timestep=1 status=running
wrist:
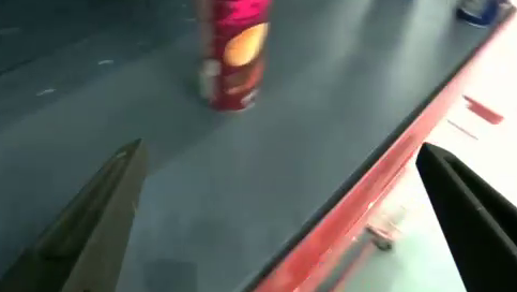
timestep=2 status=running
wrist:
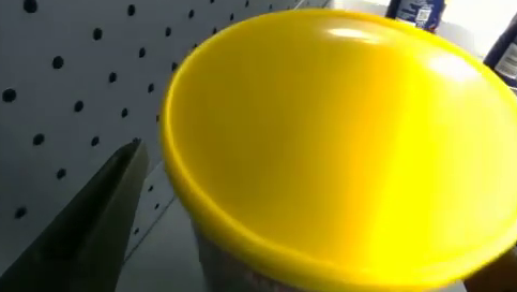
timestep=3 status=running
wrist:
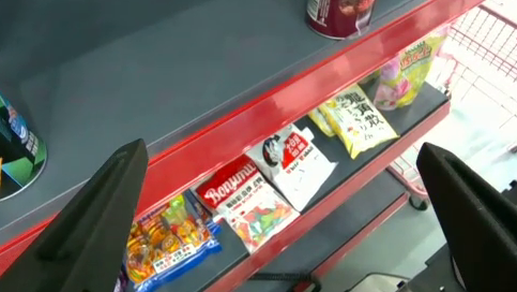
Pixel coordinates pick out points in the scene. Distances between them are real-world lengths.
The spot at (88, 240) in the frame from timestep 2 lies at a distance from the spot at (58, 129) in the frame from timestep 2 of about 11.4 centimeters.
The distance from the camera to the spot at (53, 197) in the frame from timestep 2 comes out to 18.4 centimeters.
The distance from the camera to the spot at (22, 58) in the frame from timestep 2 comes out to 14.5 centimeters.
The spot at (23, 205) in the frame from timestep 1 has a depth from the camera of 31.2 centimeters.
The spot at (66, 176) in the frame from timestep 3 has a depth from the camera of 26.1 centimeters.
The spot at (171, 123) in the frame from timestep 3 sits 29.1 centimeters from the camera.
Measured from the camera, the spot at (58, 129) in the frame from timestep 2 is 17.3 centimeters away.
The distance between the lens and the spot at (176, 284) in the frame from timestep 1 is 27.1 centimeters.
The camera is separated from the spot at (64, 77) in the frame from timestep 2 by 16.6 centimeters.
